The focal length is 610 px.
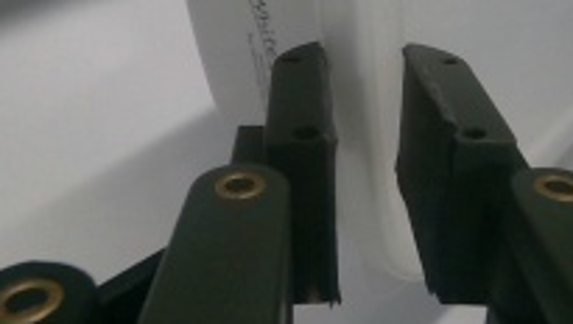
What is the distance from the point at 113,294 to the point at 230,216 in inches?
0.63

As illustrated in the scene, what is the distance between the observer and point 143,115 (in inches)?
8.07

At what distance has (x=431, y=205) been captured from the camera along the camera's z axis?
0.09 metres

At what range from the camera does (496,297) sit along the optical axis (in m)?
0.08

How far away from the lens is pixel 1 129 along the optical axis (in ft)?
0.62

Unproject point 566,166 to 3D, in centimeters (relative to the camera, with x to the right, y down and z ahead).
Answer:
(11.9, 0.2, 25.2)

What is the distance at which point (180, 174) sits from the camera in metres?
0.20

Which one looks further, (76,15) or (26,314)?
(76,15)

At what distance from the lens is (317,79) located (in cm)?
9.5

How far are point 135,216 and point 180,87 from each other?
49 millimetres

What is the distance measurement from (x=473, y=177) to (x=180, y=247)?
0.125 feet

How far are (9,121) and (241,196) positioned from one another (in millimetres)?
145

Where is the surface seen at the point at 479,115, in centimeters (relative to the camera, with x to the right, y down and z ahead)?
(2.6, -0.6, 8.1)

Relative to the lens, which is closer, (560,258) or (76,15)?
(560,258)

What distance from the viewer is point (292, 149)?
78mm

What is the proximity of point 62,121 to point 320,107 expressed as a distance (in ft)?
0.43

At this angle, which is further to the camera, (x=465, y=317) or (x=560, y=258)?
(x=465, y=317)

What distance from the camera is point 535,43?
16.8 cm

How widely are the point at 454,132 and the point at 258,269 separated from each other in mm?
34

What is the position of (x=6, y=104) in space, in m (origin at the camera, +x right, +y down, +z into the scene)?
(-0.086, -0.018, 0.193)

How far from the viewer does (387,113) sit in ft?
0.37
